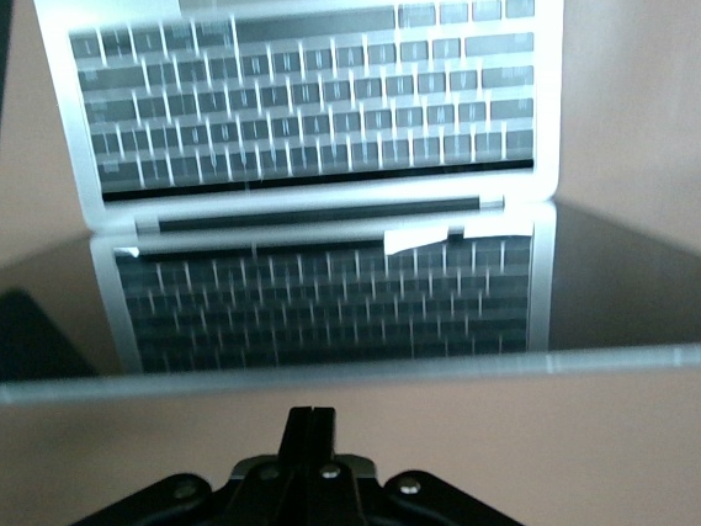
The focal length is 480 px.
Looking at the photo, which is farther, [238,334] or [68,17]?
[68,17]

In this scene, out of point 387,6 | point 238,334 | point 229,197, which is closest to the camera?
point 238,334

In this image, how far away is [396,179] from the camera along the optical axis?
0.296 metres

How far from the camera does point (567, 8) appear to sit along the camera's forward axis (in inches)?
10.77

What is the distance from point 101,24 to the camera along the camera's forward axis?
0.271 metres

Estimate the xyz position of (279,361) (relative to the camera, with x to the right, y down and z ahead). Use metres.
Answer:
(-0.026, 0.036, 0.173)

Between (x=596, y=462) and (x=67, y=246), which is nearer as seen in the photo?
(x=67, y=246)

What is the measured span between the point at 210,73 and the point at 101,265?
128mm

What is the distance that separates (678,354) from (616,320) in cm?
3.2

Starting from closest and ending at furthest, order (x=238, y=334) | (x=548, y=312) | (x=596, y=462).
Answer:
(x=548, y=312)
(x=238, y=334)
(x=596, y=462)

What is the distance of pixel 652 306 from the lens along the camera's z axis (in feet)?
0.487

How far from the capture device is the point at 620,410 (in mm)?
344

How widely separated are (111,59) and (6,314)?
0.518 ft

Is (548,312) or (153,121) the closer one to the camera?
(548,312)

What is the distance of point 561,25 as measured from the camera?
0.272 m

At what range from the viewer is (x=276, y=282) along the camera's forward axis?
0.741 feet

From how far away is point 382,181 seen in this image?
0.296 meters

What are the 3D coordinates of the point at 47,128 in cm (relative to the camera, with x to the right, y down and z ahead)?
(-19.1, -8.5, 29.4)

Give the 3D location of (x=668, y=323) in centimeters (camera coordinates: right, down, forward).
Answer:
(8.9, 1.7, 13.5)

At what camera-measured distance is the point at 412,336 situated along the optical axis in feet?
0.573

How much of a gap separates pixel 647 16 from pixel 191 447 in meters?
0.412

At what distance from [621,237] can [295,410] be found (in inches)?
6.58

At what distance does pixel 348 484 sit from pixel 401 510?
0.047 ft
